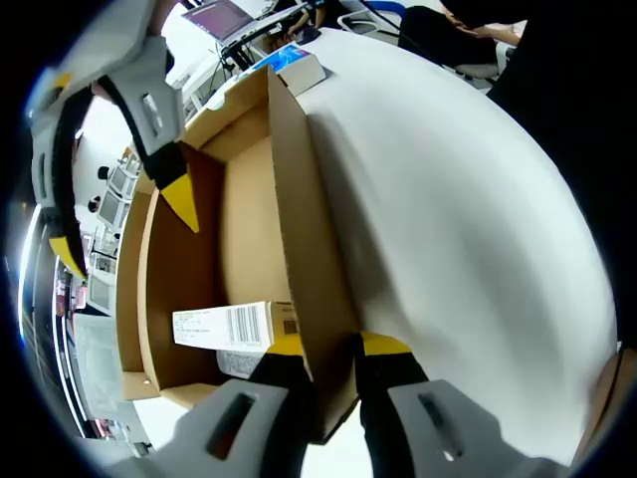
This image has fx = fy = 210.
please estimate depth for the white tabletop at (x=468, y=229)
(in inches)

Its depth is about 5.2 in.

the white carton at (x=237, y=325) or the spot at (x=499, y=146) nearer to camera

The white carton at (x=237, y=325), by the look of it.

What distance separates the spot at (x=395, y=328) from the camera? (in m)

Depth: 0.134 m.

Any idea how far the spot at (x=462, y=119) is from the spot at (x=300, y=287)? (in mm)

About 218 mm, straight-line.

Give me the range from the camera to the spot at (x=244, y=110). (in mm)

I'd say 204 mm.

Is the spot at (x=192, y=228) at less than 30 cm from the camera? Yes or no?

yes

